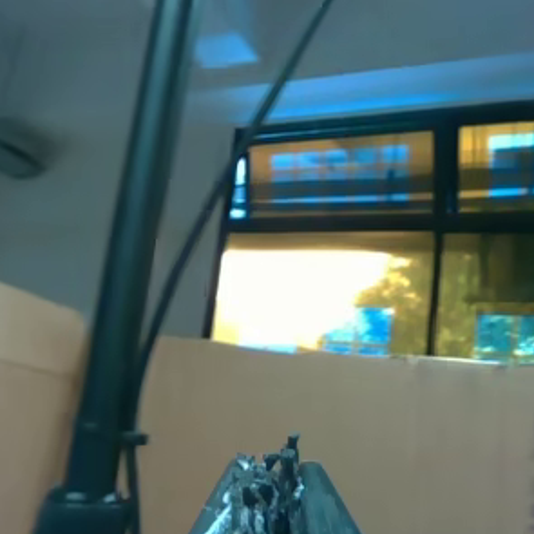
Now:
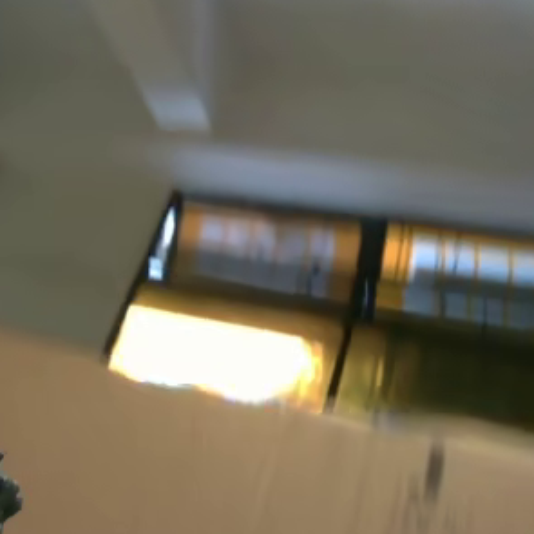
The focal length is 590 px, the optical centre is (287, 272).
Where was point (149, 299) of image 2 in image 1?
[238, 241]
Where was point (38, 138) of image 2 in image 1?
[96, 110]
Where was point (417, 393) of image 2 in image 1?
[518, 282]
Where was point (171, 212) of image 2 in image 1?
[240, 158]
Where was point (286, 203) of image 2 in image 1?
[349, 118]
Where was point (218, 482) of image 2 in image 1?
[367, 435]
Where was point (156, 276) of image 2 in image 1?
[239, 216]
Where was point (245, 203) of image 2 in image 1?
[307, 127]
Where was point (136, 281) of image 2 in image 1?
[222, 226]
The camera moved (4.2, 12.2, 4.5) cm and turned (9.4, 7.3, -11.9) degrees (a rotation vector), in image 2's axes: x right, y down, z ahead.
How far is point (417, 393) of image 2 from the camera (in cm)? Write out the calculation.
Match in image 1: (518, 282)
Lens distortion: small
Without the rotation = (518, 282) rotated by (-9.4, -7.3, 11.9) degrees = (423, 416)
Disparity in y = 416 − 393 = 23 px
Pixels from centre = 416 − 272 = 144 px
Depth = (focal length × move down − pixels from centre × move ahead) / disparity = (590 × 12.2 − 144 × 4.5) / 23 = (7198 − 648) / 23 = 6550 / 23 = 284.8 cm
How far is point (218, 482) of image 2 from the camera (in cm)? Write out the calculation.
Match in image 1: (367, 435)
Lens distortion: small
Without the rotation = (367, 435) rotated by (-9.4, -7.3, 11.9) degrees = (247, 549)
Disparity in y = 549 − 482 = 67 px
Pixels from centre = 549 − 272 = 277 px
Depth = (focal length × move down − pixels from centre × move ahead) / disparity = (590 × 12.2 − 277 × 4.5) / 67 = (7198 − 1246.5) / 67 = 5951.5 / 67 = 88.8 cm
